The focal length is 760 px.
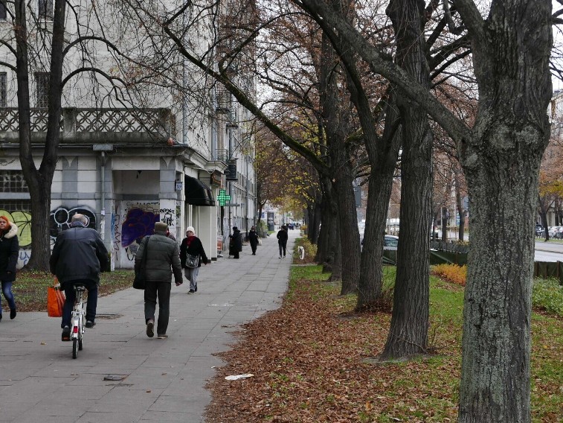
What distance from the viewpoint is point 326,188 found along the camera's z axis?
26826 millimetres

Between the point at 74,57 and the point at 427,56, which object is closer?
the point at 427,56

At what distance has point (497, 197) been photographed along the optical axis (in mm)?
4682

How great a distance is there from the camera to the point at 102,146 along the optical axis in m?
26.4

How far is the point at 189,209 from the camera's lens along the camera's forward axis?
33.3m

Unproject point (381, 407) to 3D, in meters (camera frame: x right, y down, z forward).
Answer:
(0.90, 1.77, 6.83)

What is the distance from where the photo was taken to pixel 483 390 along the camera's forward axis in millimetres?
4732

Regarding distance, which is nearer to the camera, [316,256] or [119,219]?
[119,219]

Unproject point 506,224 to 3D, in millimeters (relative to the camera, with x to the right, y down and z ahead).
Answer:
(1378, 80, 4644)

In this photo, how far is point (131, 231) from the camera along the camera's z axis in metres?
28.7

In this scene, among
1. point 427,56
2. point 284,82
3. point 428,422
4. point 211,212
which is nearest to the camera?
point 428,422

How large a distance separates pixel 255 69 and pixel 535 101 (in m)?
12.4

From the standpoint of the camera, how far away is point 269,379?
27.7 feet

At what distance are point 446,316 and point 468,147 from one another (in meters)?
9.58

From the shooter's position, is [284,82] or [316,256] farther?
[316,256]

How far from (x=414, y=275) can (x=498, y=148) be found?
16.9 ft

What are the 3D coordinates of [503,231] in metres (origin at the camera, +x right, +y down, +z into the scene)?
(1.36, 0.12, 4.65)

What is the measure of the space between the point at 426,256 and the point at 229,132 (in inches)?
1404

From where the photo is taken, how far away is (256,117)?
1552 cm

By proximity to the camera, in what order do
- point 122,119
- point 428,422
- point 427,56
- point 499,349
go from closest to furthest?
point 499,349 → point 428,422 → point 427,56 → point 122,119

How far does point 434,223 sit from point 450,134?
68.9 meters

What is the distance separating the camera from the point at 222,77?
12798 mm

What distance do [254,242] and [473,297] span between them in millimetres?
41567
